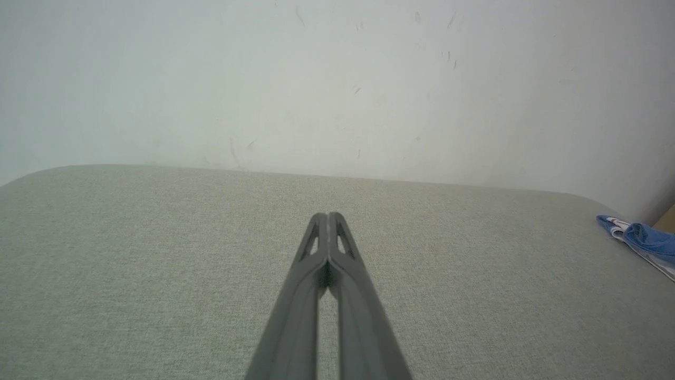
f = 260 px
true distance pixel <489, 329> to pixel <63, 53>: 71.9 centimetres.
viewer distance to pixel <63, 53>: 41.9 centimetres.
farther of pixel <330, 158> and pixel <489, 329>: Pixel <330, 158>.
